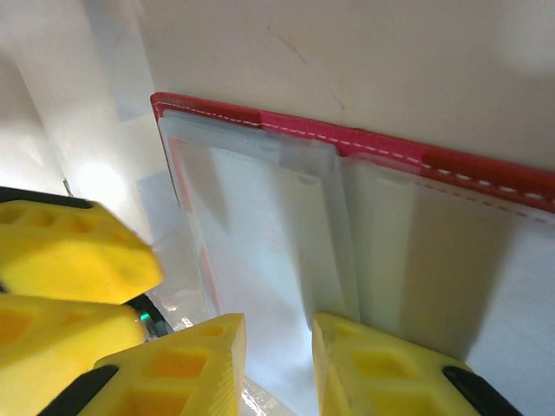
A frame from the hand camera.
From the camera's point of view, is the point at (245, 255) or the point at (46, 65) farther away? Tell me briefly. My answer is the point at (46, 65).
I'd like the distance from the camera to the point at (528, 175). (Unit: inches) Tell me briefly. 1.8 in or so.
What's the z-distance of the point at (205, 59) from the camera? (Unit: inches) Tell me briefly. Maybe 3.8 in.
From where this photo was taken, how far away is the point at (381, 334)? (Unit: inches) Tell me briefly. It's about 3.0 in away.
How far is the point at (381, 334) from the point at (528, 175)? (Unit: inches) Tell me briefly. Just about 1.8 in.
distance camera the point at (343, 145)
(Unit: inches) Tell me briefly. That's 2.6 in.
